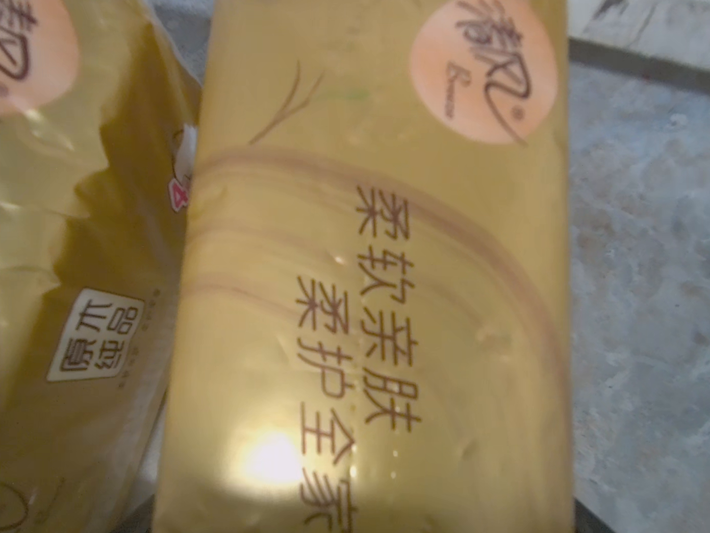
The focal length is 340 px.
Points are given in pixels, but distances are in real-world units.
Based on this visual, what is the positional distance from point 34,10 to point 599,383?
20.0 centimetres

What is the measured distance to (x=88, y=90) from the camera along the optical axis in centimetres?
8.5

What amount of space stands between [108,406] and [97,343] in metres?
0.023

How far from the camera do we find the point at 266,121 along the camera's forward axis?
0.236 ft

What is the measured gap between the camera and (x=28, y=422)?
0.082 metres

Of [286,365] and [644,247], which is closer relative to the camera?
[286,365]

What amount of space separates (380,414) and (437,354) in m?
0.014

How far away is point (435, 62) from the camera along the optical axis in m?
0.072

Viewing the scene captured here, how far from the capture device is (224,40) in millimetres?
78

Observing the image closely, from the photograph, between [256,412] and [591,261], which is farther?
[591,261]

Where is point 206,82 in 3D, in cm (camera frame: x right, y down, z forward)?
(-3.2, -3.7, 7.8)

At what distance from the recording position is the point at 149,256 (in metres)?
0.107

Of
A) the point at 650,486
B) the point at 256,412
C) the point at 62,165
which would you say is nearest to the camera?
the point at 256,412

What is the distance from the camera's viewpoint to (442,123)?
0.070 m

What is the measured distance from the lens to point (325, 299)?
0.063m

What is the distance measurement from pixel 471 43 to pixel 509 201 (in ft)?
0.104

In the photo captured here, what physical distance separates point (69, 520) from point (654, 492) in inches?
7.84

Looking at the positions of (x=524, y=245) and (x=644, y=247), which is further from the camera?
(x=644, y=247)

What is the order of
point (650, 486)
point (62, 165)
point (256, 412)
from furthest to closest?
point (650, 486), point (62, 165), point (256, 412)

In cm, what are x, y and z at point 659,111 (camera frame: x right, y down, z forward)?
(13.0, -6.1, 14.9)

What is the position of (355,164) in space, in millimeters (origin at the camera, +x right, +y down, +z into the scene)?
(0, -18, 69)

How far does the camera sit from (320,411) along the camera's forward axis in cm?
5.9
